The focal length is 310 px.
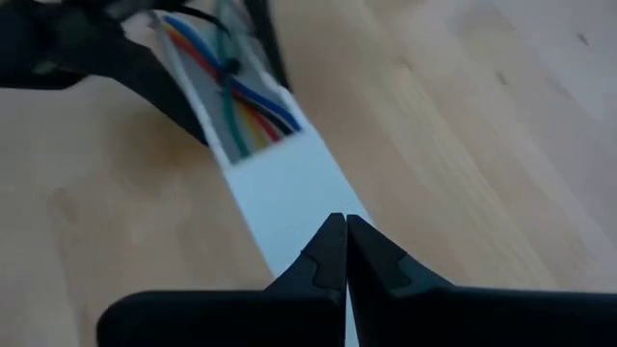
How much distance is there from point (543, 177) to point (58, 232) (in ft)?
1.041

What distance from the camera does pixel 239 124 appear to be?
21.3cm

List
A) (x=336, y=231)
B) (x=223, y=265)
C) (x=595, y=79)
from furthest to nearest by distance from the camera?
(x=595, y=79), (x=223, y=265), (x=336, y=231)

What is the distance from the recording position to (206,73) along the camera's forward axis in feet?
0.723

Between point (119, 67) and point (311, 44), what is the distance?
0.136m

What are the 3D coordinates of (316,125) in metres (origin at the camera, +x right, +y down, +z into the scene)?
(0.003, -0.034, 0.219)

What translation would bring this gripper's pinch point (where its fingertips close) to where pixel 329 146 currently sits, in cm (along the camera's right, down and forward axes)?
(0.1, -3.8, 10.5)

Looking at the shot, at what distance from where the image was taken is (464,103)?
22.0cm

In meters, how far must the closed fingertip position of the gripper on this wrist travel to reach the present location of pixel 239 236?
0.107

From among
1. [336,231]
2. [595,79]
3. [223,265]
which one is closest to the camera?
[336,231]

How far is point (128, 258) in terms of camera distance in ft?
0.643

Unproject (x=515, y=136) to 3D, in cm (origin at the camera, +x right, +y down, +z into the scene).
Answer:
(13.8, -2.6, 21.1)

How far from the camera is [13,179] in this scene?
0.213 metres

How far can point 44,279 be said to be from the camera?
0.193 metres

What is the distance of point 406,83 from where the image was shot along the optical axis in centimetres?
22.7

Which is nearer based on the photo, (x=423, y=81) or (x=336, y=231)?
(x=336, y=231)

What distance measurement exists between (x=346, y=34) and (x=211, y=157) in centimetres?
13.9

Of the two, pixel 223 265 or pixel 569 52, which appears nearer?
pixel 223 265

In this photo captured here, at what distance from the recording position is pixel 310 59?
0.776ft

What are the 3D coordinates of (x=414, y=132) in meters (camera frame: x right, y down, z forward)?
(0.070, -0.029, 0.215)

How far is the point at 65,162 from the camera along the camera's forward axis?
0.216 meters

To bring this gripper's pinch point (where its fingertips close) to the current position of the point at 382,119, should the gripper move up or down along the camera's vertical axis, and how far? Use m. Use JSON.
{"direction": "up", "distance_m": 0.058}

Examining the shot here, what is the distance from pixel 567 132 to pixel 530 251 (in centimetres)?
8.8

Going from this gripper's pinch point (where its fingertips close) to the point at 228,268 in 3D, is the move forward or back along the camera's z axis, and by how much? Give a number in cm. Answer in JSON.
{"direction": "forward", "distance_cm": 8.4}

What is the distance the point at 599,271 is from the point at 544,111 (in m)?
0.107

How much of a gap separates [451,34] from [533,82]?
0.068 metres

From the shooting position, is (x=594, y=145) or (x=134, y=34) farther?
(x=134, y=34)
